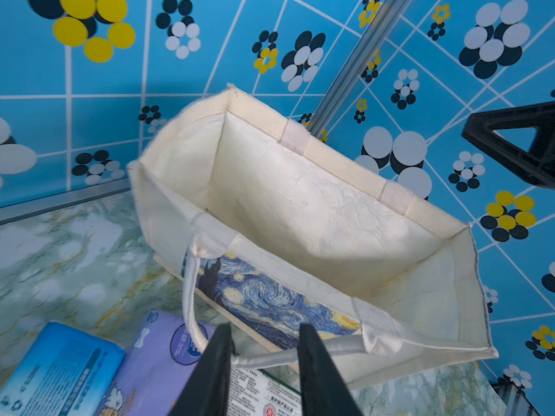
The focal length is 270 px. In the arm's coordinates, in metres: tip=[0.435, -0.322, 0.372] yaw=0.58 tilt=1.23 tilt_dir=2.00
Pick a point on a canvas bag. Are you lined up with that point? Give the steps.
Canvas bag: pixel (301, 239)
Spot straight below the gripper: (150, 413)
Gap right in the picture ≈ 0.151 m
Gap up in the picture ≈ 0.182 m
Picture right, in the arm's axes = (cos(yaw), sin(yaw)) = (cos(0.58), sin(0.58)) = (0.836, 0.548)
Picture up, in the arm's axes = (-sin(yaw), cos(yaw)) = (-0.548, 0.836)
Move = gap right × picture right + gap up × picture up = 0.151 × (0.836, 0.548) + 0.182 × (-0.548, 0.836) = (0.026, 0.235) m
New position = tip + move = (0.435, -0.322) + (0.026, 0.235) = (0.461, -0.087) m
Distance to move = √(0.026² + 0.235²) = 0.236 m
Lined up (within 0.02 m)? 0.236 ≥ 0.02, so no
